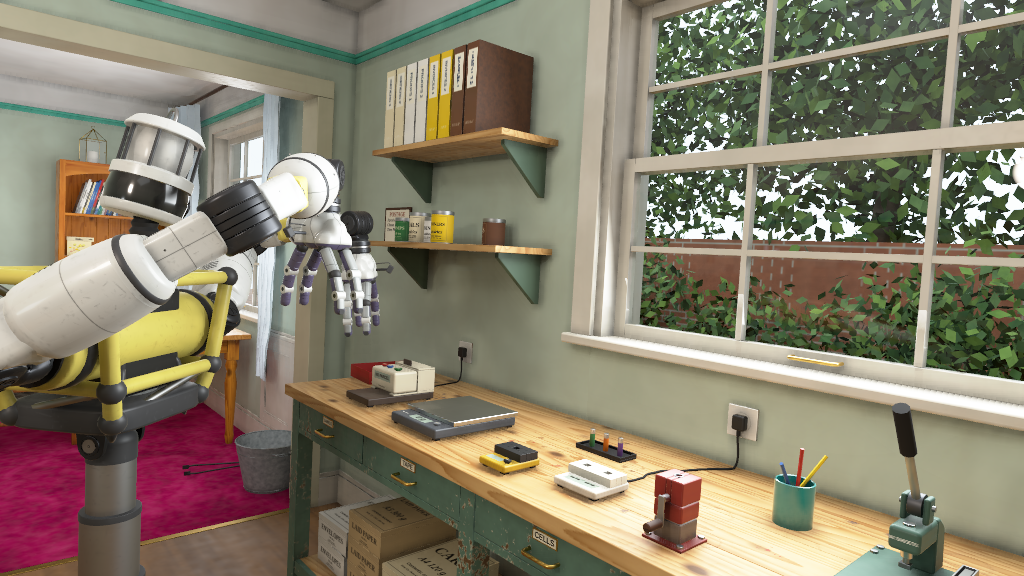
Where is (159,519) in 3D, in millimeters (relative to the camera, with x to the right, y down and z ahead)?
(-1729, 1135, 3085)

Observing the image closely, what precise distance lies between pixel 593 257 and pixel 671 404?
52.5cm

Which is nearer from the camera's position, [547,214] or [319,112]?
[547,214]

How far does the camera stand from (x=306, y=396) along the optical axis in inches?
87.78

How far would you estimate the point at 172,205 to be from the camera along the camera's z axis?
1.43 m

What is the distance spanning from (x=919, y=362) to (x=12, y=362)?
1814 mm

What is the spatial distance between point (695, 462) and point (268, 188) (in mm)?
1269

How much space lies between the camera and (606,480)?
1.41m

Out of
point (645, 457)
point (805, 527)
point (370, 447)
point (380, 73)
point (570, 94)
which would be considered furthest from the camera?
point (380, 73)

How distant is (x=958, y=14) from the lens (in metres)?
1.40

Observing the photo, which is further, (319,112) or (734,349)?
(319,112)

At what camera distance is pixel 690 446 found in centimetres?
178.8

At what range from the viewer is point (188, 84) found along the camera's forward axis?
199.69 inches

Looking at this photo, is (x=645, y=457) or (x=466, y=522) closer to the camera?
(x=466, y=522)

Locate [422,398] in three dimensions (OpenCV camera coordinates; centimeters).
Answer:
(-31.5, 38.9, 221.7)

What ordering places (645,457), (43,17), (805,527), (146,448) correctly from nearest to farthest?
(805,527)
(645,457)
(43,17)
(146,448)

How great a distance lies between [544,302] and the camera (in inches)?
88.19

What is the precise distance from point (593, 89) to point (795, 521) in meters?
1.39

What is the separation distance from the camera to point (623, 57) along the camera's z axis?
2012mm

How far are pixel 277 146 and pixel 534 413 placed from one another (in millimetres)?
2642

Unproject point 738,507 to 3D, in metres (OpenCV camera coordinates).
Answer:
(0.503, 0.488, 1.397)

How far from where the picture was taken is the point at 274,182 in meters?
1.28

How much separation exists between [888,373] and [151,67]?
306.9cm
